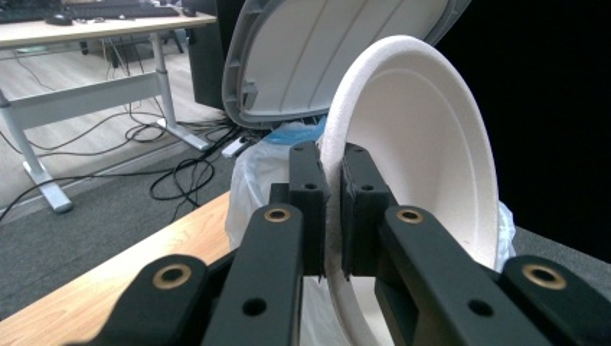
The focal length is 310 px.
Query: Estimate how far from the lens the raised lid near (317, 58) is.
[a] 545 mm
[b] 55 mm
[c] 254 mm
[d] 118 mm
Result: [c] 254 mm
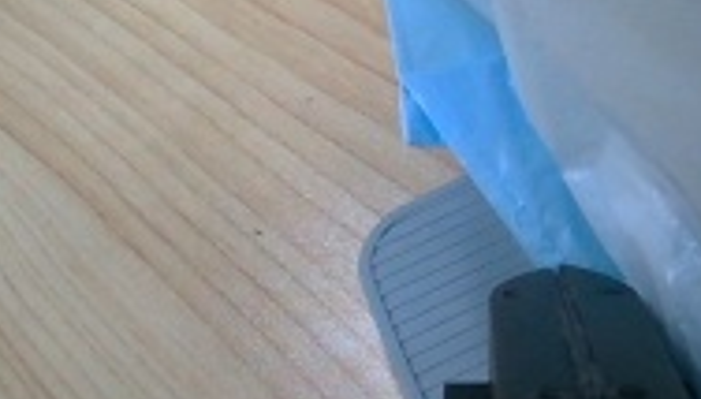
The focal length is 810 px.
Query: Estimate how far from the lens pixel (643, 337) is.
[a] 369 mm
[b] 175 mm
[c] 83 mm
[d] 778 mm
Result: [c] 83 mm
